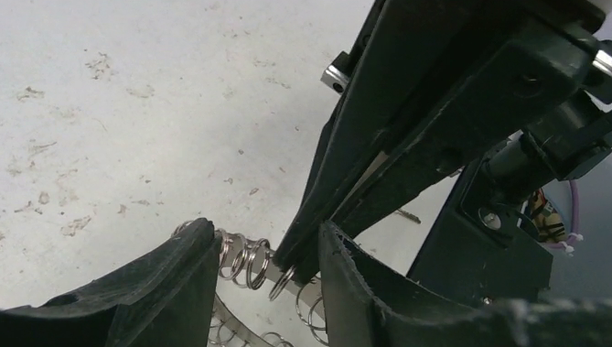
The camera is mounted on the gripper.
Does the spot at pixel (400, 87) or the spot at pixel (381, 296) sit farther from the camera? spot at pixel (400, 87)
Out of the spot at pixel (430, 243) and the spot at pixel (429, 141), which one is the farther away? spot at pixel (430, 243)
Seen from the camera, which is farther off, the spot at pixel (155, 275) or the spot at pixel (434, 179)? spot at pixel (434, 179)
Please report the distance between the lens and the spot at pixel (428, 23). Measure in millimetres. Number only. 114
